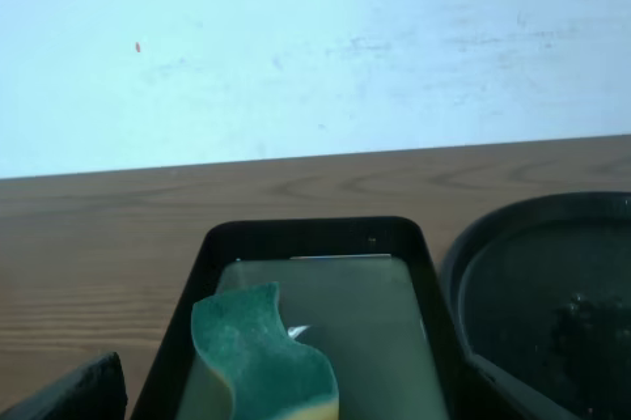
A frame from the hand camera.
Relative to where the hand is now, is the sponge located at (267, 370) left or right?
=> left
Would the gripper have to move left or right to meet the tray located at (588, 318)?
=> right
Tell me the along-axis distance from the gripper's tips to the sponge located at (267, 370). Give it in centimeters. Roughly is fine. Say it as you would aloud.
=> twelve centimetres
